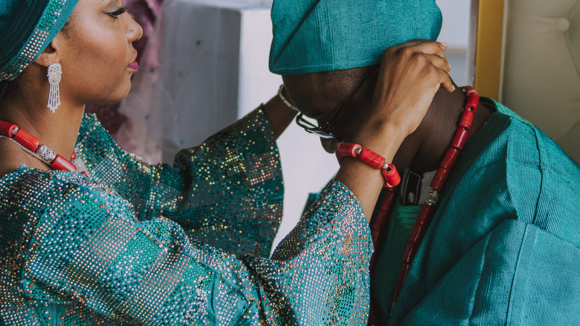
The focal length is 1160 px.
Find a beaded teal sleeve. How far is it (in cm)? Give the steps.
Position in the image: (200, 184)
Endpoints: (76, 153), (282, 202)
Size in the image = √((282 - 76)² + (202 - 153)²) = 212 px
Physical size ≈ 31.5 cm
Distance = focal length × physical size / size in the image = 1160 × 31.5 / 212 = 172.4 cm
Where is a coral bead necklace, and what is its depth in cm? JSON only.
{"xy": [424, 209], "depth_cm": 152.0}
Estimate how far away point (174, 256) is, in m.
1.338
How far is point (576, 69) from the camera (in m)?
1.672
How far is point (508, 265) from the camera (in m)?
1.346
